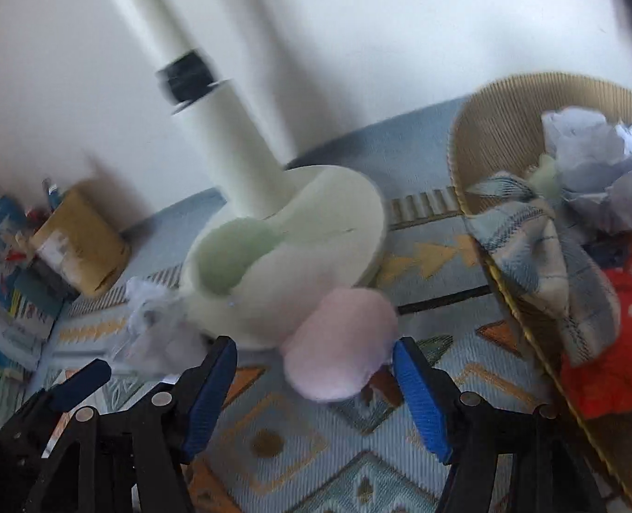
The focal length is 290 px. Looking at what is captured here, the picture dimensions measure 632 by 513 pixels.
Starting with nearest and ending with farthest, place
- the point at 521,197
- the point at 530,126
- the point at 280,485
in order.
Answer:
the point at 521,197, the point at 280,485, the point at 530,126

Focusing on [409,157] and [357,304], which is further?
[409,157]

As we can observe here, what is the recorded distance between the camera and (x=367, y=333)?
108mm

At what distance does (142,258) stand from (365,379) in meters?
0.294

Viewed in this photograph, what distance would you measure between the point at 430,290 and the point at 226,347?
4.20 inches

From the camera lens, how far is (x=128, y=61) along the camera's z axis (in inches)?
6.85

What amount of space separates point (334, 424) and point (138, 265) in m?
0.278

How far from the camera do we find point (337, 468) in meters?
0.103

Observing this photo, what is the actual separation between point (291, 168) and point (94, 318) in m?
0.287

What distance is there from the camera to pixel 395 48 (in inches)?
7.18

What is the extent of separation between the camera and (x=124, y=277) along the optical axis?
0.285 metres

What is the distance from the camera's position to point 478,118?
118mm

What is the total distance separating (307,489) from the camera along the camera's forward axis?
0.100 meters

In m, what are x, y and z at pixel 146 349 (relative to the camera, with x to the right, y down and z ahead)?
(-0.088, 0.047, 0.125)

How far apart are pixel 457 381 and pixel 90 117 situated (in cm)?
37.9

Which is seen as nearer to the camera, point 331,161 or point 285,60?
point 285,60

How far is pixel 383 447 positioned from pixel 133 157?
1.090ft

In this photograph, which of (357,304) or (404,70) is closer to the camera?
(357,304)

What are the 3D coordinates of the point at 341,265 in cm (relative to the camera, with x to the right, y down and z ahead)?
(1.4, 0.5, 15.7)

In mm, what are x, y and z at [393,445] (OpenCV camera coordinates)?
(34, 82, 102)

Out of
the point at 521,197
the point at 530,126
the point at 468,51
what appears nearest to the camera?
the point at 521,197

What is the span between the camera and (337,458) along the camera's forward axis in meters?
0.106

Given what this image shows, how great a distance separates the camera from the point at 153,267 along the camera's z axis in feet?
0.872
